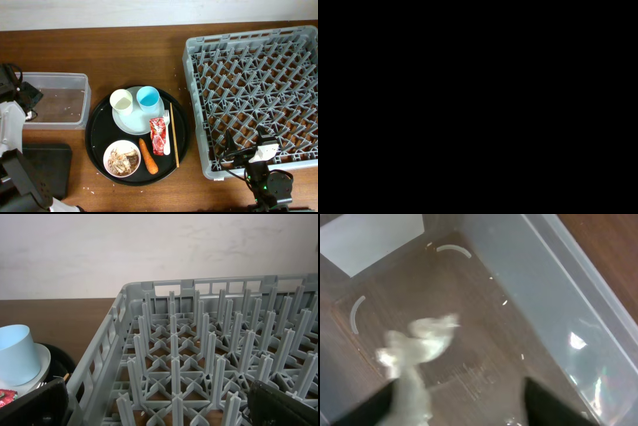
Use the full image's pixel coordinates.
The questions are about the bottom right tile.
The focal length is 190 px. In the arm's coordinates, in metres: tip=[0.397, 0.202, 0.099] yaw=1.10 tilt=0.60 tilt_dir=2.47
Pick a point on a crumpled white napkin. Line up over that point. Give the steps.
Crumpled white napkin: at (419, 346)
Going straight down, the gripper lands at: (448, 365)
Gap right in the picture ≈ -0.031 m
Gap up in the picture ≈ 0.019 m
Picture right, in the arm's axes = (cos(yaw), sin(yaw)) = (cos(1.10), sin(1.10)) = (0.454, 0.891)
Picture up, in the arm's axes = (-sin(yaw), cos(yaw)) = (-0.891, 0.454)
Move = gap right * picture right + gap up * picture up = -0.031 * (0.454, 0.891) + 0.019 * (-0.891, 0.454) = (-0.031, -0.019) m
Goal = tip + move = (0.397, 0.202) + (-0.031, -0.019) = (0.366, 0.183) m
Length of the move = sqrt((-0.031)^2 + (-0.019)^2) = 0.036 m
Lined up before moving (within 0.02 m)? 0.036 >= 0.02, so no
